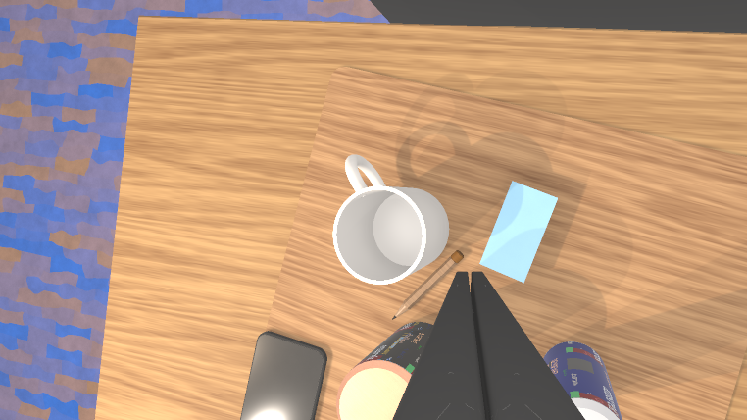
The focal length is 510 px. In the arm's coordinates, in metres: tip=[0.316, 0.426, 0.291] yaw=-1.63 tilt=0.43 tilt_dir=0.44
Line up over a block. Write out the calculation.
Block: at (519, 231)
Going straight down, the gripper lands at: (521, 228)
Error right in the image ≈ -0.002 m
Error up in the image ≈ -0.003 m
Image right, in the arm's axes = (cos(yaw), sin(yaw)) = (cos(-1.63), sin(-1.63)) = (-0.059, -0.998)
Image up, in the arm's axes = (-sin(yaw), cos(yaw)) = (0.998, -0.059)
Move = error right · image right + error up · image up = -0.002 · (-0.059, -0.998) + (-0.003) · (0.998, -0.059) = (-0.003, 0.002) m
New position = tip + move = (0.316, 0.426) + (-0.003, 0.002) = (0.313, 0.428) m
Length of the move = √((-0.003)² + 0.002²) = 0.004 m
Lined up already (within 0.02 m)? 0.004 < 0.02, so yes
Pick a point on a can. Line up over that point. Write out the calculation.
Can: at (584, 380)
Going straight down, the gripper lands at: (521, 228)
Error right in the image ≈ 0.044 m
Error up in the image ≈ -0.097 m
Image right, in the arm's axes = (cos(yaw), sin(yaw)) = (cos(-1.63), sin(-1.63)) = (-0.059, -0.998)
Image up, in the arm's axes = (-sin(yaw), cos(yaw)) = (0.998, -0.059)
Move = error right · image right + error up · image up = 0.044 · (-0.059, -0.998) + (-0.097) · (0.998, -0.059) = (-0.099, -0.038) m
New position = tip + move = (0.316, 0.426) + (-0.099, -0.038) = (0.217, 0.388) m
Length of the move = √((-0.099)² + (-0.038)²) = 0.106 m
Lined up already (within 0.02 m)? 0.106 ≥ 0.02, so no
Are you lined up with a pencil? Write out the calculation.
Pencil: at (429, 283)
Going straight down, the gripper lands at: (521, 228)
Error right in the image ≈ -0.081 m
Error up in the image ≈ -0.051 m
Image right, in the arm's axes = (cos(yaw), sin(yaw)) = (cos(-1.63), sin(-1.63)) = (-0.059, -0.998)
Image up, in the arm's axes = (-sin(yaw), cos(yaw)) = (0.998, -0.059)
Move = error right · image right + error up · image up = -0.081 · (-0.059, -0.998) + (-0.051) · (0.998, -0.059) = (-0.046, 0.084) m
New position = tip + move = (0.316, 0.426) + (-0.046, 0.084) = (0.270, 0.510) m
Length of the move = √((-0.046)² + 0.084²) = 0.096 m
Lined up (within 0.02 m)? 0.096 ≥ 0.02, so no
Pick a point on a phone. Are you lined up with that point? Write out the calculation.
Phone: at (283, 379)
Going straight down, the gripper lands at: (521, 228)
Error right in the image ≈ -0.226 m
Error up in the image ≈ -0.149 m
Image right, in the arm's axes = (cos(yaw), sin(yaw)) = (cos(-1.63), sin(-1.63)) = (-0.059, -0.998)
Image up, in the arm's axes = (-sin(yaw), cos(yaw)) = (0.998, -0.059)
Move = error right · image right + error up · image up = -0.226 · (-0.059, -0.998) + (-0.149) · (0.998, -0.059) = (-0.135, 0.234) m
New position = tip + move = (0.316, 0.426) + (-0.135, 0.234) = (0.181, 0.660) m
Length of the move = √((-0.135)² + 0.234²) = 0.270 m
Lined up (within 0.02 m)? 0.270 ≥ 0.02, so no
